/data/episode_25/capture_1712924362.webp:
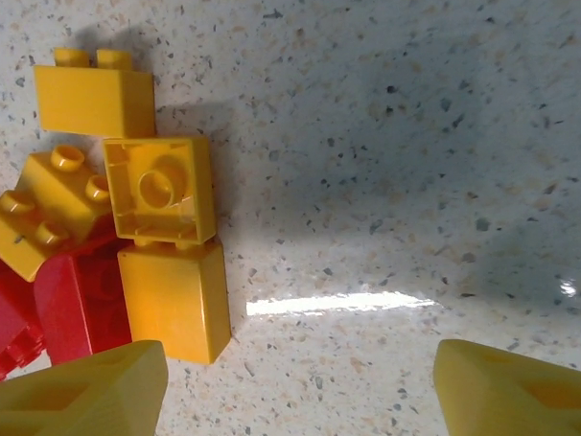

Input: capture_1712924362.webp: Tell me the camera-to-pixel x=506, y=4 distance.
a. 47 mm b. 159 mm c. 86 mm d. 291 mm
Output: c
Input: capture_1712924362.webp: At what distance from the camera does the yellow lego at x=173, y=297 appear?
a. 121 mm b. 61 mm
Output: a
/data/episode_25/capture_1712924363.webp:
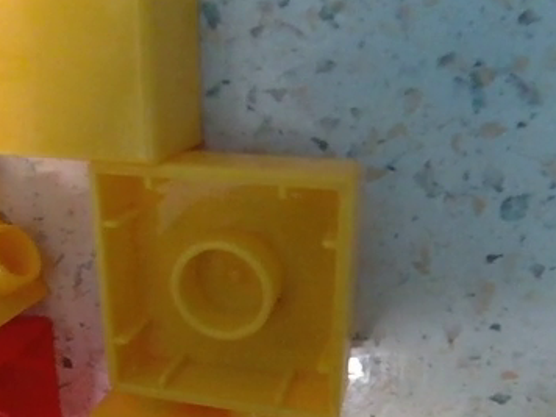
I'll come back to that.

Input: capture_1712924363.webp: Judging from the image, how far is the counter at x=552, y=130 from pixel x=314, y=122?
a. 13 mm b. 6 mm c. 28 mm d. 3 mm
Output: c
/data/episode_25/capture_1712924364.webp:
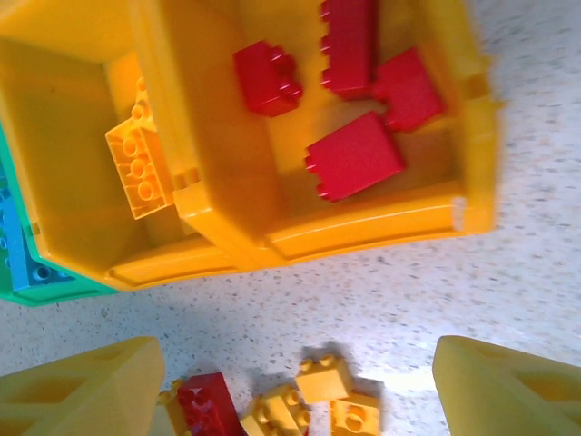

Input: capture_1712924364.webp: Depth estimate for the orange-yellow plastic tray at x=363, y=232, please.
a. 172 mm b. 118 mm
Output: a
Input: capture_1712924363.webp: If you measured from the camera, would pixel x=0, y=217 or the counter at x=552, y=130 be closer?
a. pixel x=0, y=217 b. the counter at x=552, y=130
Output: b
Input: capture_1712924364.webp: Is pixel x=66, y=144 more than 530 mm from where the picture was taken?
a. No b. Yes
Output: a
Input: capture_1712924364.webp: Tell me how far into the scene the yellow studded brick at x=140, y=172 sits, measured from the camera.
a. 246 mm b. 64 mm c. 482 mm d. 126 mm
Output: a
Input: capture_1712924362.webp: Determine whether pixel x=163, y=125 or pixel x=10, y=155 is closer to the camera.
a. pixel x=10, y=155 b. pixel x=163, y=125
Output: b
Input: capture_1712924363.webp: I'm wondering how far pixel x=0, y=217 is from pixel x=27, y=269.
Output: 12 mm.
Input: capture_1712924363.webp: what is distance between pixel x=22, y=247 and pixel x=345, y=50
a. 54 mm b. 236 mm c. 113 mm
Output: a
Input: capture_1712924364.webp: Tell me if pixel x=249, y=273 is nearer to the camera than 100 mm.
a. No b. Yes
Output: a
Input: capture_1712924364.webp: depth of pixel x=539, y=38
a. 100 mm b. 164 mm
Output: b
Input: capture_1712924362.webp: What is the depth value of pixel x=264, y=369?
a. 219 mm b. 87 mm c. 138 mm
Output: c
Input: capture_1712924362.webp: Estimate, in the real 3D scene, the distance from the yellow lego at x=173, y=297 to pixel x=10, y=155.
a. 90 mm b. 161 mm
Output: a
